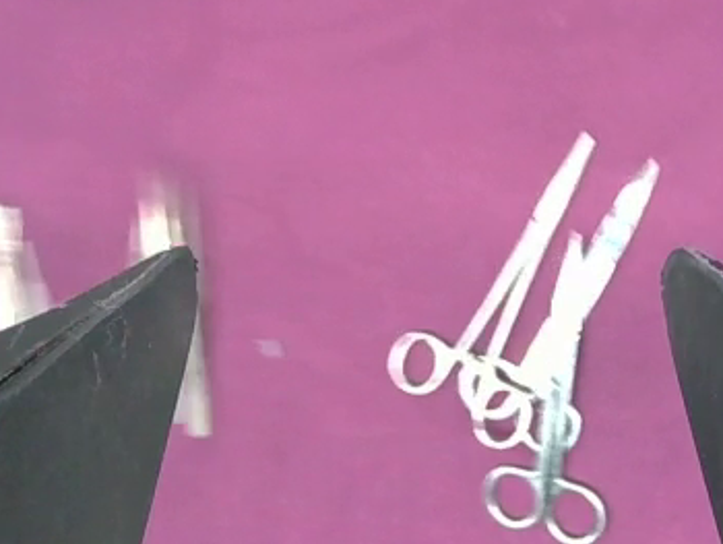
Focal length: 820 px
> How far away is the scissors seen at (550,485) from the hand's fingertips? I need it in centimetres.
24.8 centimeters
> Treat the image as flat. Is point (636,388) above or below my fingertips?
below
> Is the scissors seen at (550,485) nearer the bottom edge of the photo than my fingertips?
yes
